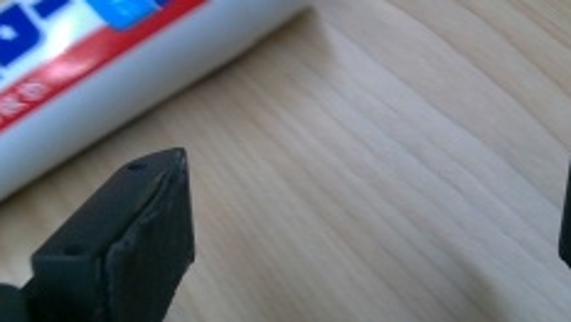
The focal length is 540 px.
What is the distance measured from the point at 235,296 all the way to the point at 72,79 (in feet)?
0.207

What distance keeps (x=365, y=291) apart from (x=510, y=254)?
37 mm

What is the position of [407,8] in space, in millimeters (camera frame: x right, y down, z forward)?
(37, -46, 158)

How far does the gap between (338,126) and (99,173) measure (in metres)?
0.064

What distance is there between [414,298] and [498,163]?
42 millimetres

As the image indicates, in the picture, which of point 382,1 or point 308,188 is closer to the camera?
point 308,188

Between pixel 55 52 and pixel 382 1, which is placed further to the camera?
pixel 382 1

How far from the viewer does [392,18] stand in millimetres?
157

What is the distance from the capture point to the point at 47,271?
65mm

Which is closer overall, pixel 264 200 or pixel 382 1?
pixel 264 200

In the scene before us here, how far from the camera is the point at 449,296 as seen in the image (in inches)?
4.87

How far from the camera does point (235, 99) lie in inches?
5.92

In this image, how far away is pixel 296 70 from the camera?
0.501ft

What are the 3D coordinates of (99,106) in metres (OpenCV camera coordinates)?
(-0.044, -0.013, 0.132)

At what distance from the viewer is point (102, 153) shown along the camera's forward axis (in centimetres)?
14.7

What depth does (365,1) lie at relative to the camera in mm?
161

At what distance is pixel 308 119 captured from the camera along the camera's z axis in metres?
0.146

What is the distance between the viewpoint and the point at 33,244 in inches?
5.43

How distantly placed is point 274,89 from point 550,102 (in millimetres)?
77

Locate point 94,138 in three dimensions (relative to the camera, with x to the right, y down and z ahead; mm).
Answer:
(-48, -6, 140)

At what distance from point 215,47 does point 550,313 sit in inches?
4.05
